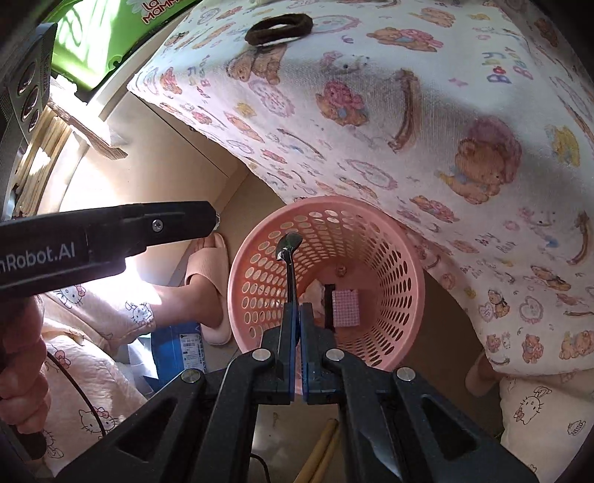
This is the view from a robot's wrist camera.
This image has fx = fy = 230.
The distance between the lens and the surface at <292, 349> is 3 in.
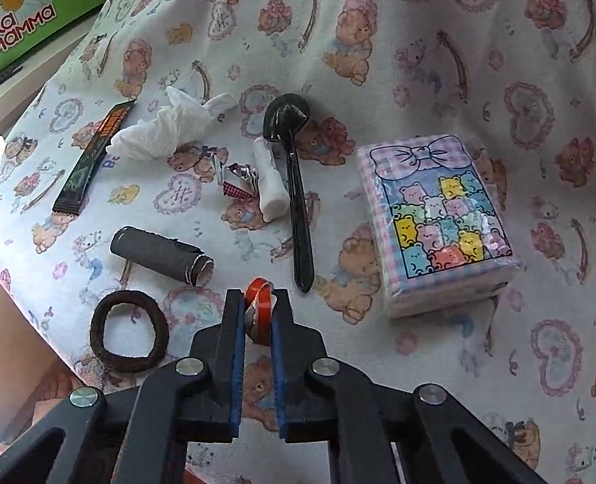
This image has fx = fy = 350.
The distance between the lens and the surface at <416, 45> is 6 in.
